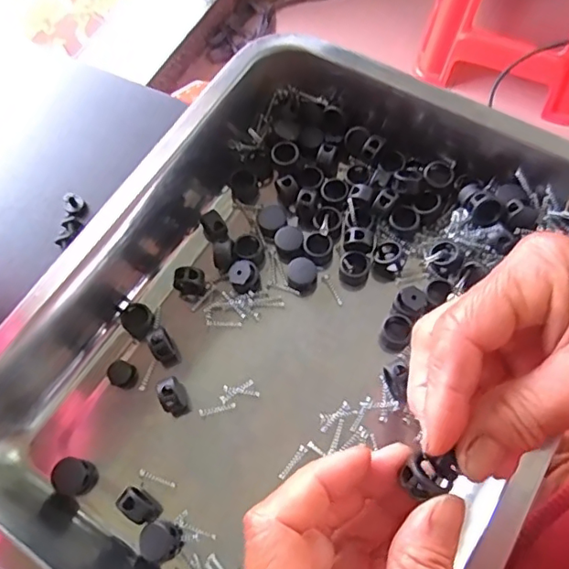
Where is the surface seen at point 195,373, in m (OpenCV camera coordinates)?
(-0.049, 0.049, 0.295)

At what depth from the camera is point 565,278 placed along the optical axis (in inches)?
6.85

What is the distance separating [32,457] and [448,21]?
1253mm

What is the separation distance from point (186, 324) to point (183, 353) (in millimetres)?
17

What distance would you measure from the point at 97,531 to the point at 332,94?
0.903 ft

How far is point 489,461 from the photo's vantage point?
182 mm

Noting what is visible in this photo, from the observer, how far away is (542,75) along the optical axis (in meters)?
1.18

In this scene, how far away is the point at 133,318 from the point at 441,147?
205mm

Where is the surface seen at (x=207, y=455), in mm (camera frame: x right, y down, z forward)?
(-39, 87, 275)

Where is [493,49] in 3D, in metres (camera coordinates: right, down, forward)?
(0.471, -0.529, 1.218)

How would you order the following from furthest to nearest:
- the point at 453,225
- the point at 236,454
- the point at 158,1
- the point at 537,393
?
the point at 158,1 > the point at 453,225 > the point at 236,454 > the point at 537,393

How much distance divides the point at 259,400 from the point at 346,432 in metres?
0.05

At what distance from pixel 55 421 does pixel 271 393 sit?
11.7 centimetres

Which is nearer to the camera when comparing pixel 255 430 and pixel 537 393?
pixel 537 393

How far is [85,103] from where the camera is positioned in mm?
374

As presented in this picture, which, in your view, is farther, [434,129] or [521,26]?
[521,26]

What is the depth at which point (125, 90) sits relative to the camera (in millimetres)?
377

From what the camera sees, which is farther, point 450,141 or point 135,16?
point 135,16

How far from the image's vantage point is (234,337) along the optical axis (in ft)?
0.98

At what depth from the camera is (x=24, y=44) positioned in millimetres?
1476

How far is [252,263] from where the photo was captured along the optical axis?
305 millimetres

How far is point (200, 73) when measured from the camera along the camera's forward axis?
1402 mm

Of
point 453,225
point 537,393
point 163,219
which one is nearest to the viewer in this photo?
point 537,393
